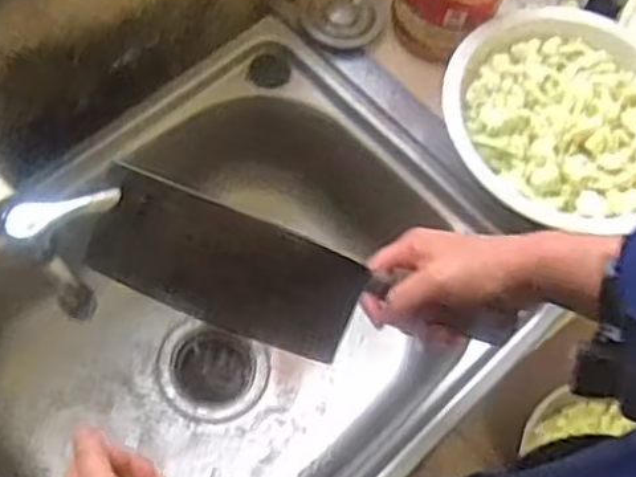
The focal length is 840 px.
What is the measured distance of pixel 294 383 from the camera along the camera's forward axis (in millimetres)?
865

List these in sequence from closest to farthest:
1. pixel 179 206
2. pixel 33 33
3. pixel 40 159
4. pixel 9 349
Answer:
pixel 179 206, pixel 33 33, pixel 40 159, pixel 9 349

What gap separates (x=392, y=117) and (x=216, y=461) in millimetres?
376

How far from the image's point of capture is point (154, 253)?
0.591 metres

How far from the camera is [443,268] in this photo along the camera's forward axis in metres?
0.554

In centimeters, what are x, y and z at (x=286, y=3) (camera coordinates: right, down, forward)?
(-3.2, -24.2, 85.5)

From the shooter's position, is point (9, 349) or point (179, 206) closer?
point (179, 206)

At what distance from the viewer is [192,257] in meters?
0.591

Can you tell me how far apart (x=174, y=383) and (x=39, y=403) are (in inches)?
5.19

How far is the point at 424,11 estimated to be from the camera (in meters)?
0.787

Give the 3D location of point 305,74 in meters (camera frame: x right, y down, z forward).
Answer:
(-0.013, -0.163, 0.836)

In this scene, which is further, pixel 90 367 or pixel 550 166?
pixel 90 367

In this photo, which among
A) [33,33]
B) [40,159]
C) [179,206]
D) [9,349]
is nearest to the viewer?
[179,206]

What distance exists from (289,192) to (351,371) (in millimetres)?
198

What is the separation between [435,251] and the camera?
569 mm

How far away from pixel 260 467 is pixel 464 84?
0.413 metres

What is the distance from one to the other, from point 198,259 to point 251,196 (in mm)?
317

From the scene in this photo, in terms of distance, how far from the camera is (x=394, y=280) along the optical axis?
57.5 centimetres

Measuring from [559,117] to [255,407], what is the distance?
40.3 centimetres

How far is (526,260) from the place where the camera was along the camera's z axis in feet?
1.796

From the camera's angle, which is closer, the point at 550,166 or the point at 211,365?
the point at 550,166

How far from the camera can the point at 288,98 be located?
2.711ft

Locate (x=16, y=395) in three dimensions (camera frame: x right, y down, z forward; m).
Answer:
(-0.289, 0.151, 0.802)
